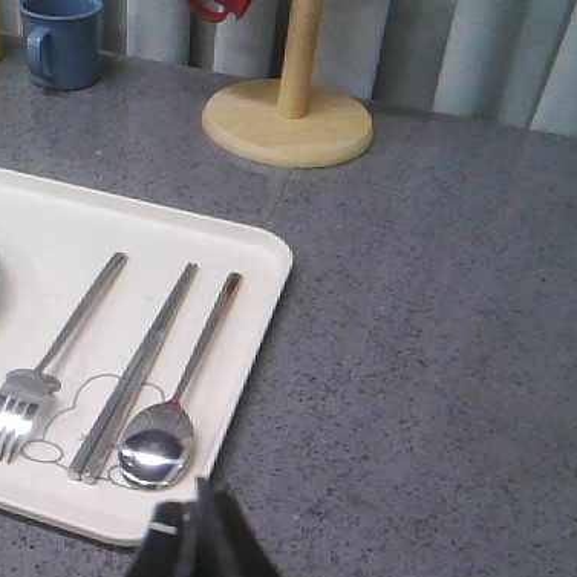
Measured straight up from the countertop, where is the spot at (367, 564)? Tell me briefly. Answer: The spot at (367, 564) is 0 cm above the countertop.
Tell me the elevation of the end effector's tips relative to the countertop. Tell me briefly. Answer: The tool tip's height over the countertop is 20 cm.
